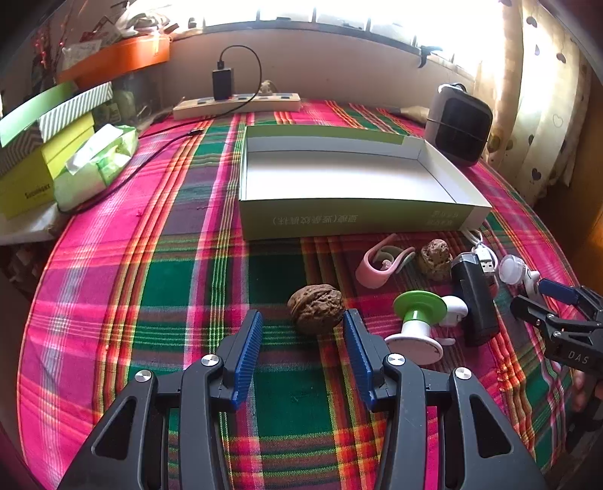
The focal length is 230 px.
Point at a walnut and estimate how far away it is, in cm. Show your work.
Location: (317, 308)
Edge pixels: (291, 315), (343, 303)
Apparent size = √((343 - 291)² + (315 - 303)²) = 53 px
Real size ≈ 2.8 cm
Depth = focal length × real size / apparent size = 230 × 2.8 / 53 = 12.2 cm
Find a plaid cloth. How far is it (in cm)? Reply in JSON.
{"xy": [147, 278], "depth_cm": 13.7}
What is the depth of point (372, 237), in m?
0.177
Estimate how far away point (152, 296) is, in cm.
12.9
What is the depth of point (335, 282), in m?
0.149
